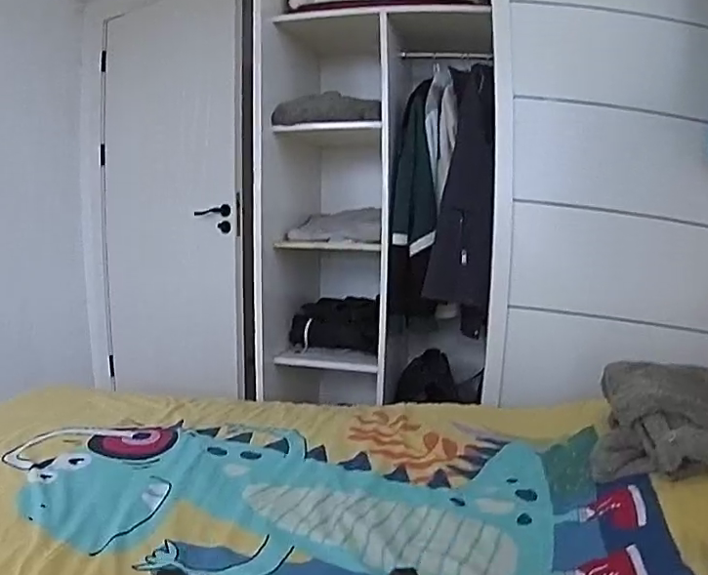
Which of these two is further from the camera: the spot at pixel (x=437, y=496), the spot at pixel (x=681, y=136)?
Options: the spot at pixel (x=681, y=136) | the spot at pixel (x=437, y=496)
the spot at pixel (x=681, y=136)
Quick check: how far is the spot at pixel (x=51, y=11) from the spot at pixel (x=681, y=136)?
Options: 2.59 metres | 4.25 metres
2.59 metres
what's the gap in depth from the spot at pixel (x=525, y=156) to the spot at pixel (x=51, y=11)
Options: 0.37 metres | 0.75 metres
0.75 metres
